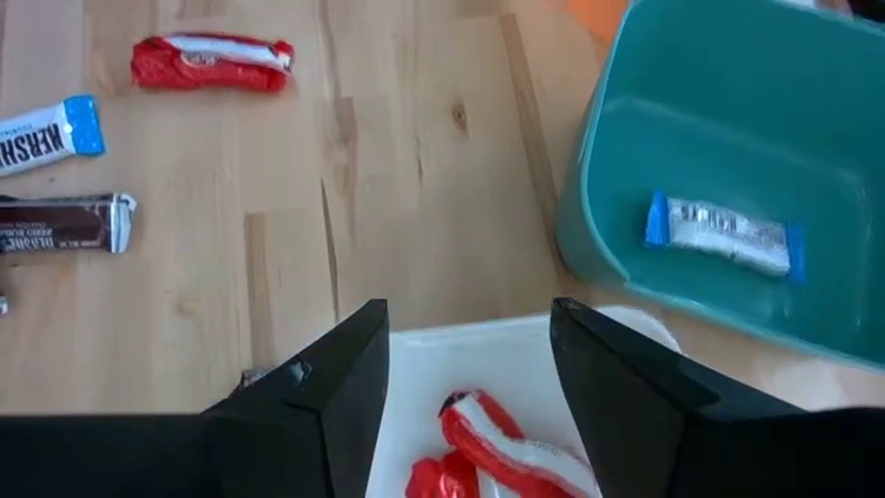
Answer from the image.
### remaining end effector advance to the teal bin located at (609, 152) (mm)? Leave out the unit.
167

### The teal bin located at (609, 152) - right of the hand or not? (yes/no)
yes

